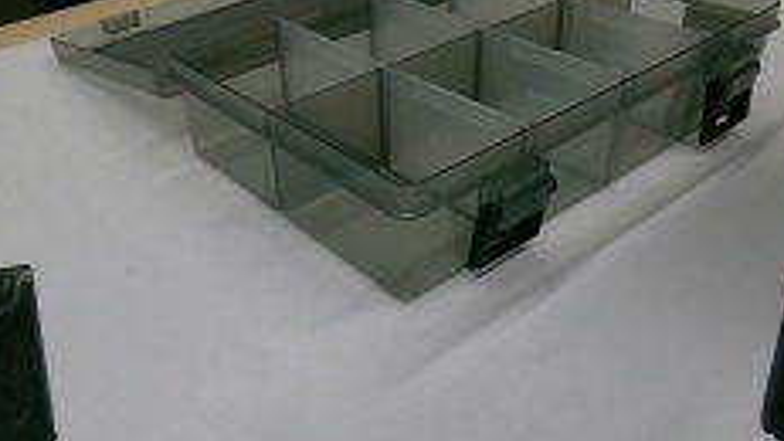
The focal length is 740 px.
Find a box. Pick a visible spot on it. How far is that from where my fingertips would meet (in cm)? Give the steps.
Where the fingertips would meet: at (422, 301), depth ≈ 11.2 cm
Box: at (408, 245), depth ≈ 21.1 cm
Ahead = object depth - fingertip depth = 21.1 - 11.2 = 9.9 cm
Right of the fingertips ≈ 0.5 cm
Down from the fingertips ≈ -1.4 cm
Total distance = sqrt(ahead^2 + right^2 + down^2) = sqrt(9.9^2 + 0.5^2 + (-1.4)^2) = 10.0 cm
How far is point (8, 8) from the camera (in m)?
1.53
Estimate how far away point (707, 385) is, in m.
0.19
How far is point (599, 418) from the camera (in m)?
0.18
